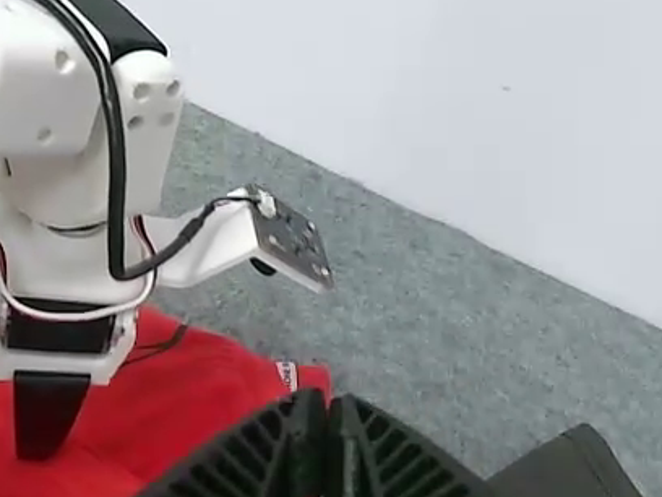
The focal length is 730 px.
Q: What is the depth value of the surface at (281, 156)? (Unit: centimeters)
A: 60.9
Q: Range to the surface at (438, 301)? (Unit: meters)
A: 0.539
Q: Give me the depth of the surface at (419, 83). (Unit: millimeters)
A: 568
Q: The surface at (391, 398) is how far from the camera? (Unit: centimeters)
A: 44.4
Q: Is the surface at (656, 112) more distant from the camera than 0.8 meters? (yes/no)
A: No
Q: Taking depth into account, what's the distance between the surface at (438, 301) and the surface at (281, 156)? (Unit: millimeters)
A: 181
